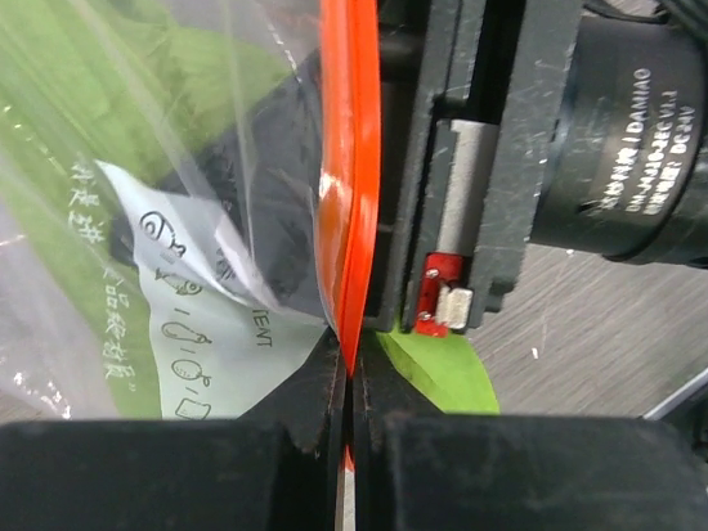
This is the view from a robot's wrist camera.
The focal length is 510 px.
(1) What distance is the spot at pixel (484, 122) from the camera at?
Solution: 11.0 centimeters
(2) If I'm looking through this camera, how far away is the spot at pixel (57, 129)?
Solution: 25.4 centimeters
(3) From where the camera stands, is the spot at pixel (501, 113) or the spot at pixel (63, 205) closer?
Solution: the spot at pixel (501, 113)
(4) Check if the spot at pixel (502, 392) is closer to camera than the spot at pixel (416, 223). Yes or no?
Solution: no
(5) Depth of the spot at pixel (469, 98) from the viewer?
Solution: 10.8 centimeters
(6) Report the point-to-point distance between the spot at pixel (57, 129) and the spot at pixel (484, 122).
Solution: 23.2 centimeters
